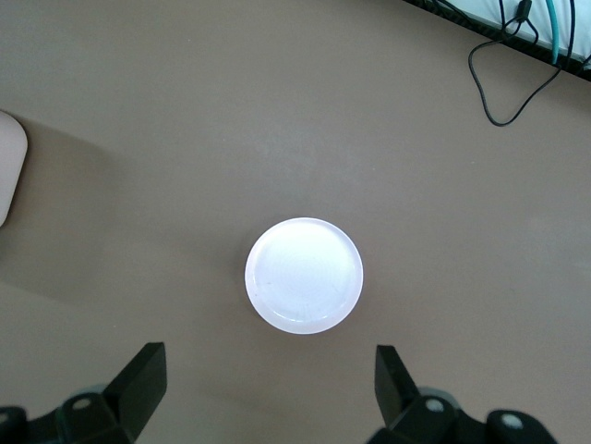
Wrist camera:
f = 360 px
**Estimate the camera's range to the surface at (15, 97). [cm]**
about 55.4 cm

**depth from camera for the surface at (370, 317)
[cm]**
about 58.3 cm

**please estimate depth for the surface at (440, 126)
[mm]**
about 565 mm

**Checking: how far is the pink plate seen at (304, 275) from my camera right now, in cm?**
about 57.1 cm

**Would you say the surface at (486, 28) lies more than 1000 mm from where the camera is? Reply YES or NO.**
NO

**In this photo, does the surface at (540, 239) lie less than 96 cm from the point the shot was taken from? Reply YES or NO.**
YES

